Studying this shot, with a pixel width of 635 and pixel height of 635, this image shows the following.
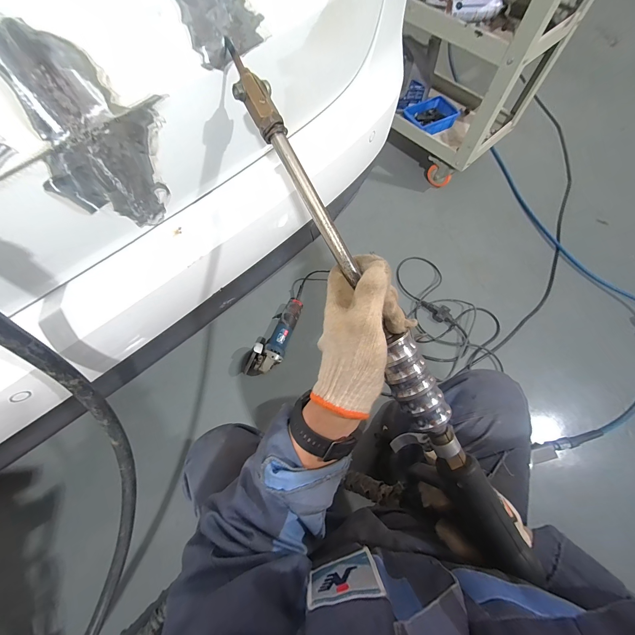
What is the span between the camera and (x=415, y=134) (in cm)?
120.4

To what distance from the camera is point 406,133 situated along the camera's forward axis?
1.236m

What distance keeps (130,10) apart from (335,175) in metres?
0.362

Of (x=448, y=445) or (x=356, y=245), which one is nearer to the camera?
(x=448, y=445)

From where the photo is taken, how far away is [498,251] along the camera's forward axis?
112.4cm

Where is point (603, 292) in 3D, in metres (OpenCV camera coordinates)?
(1.030, -0.089, 1.043)

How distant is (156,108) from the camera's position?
258 mm

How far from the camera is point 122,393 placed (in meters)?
0.832

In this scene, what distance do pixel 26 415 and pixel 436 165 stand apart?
145.9 cm

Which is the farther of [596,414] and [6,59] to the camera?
[596,414]

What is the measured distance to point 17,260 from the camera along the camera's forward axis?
263 millimetres

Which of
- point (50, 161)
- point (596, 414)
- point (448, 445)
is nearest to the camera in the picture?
point (50, 161)

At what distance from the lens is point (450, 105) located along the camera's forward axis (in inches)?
49.97

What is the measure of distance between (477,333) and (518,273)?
0.338 meters

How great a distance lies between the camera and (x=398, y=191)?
1.265 meters

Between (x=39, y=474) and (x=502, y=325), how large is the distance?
1522 mm

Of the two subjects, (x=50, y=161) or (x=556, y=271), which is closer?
(x=50, y=161)

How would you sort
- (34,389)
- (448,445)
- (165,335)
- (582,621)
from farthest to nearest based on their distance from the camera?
(165,335) → (34,389) → (448,445) → (582,621)

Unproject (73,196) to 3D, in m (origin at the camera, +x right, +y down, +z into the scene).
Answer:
(-0.218, -0.108, 0.258)

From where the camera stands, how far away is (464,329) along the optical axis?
3.279 ft

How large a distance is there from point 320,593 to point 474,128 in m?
1.351

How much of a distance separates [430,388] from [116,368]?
45.1 cm

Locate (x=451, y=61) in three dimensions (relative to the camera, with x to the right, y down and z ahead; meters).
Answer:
(0.808, -1.543, 1.743)
